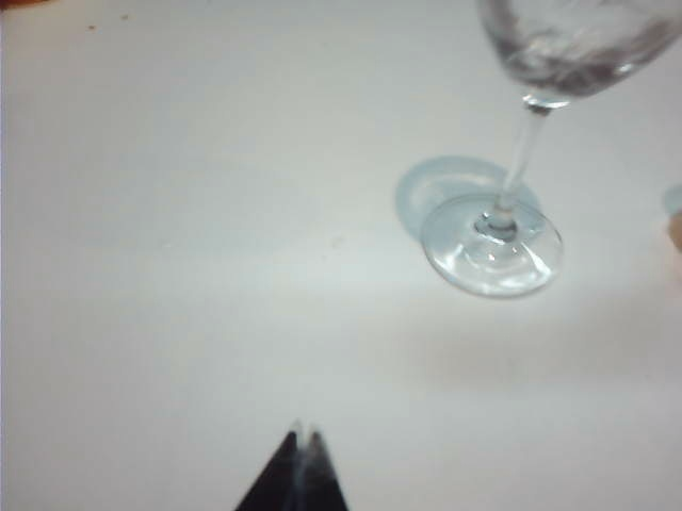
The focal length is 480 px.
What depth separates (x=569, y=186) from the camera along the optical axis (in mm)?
296

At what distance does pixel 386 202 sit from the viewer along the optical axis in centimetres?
28.7

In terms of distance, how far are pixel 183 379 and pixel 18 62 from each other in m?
0.337

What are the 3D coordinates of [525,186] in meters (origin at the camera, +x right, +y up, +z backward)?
(0.107, 0.043, -0.296)

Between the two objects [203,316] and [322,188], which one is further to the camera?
[322,188]

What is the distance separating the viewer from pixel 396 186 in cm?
29.6

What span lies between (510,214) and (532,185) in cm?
5.3

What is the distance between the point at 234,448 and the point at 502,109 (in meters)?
0.284

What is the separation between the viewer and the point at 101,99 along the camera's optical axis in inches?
14.02

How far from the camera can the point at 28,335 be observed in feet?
0.760

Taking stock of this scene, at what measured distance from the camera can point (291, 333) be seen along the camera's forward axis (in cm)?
23.1

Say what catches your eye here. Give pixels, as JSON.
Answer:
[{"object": "tall clear stemmed wine glass", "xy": [501, 230]}]

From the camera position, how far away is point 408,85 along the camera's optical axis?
368 mm

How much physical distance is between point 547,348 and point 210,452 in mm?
156

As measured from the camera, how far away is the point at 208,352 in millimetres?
225

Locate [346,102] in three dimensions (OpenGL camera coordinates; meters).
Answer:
(-0.002, 0.113, -0.353)

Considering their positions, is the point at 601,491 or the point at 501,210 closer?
the point at 601,491

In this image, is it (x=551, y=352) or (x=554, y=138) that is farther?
(x=554, y=138)
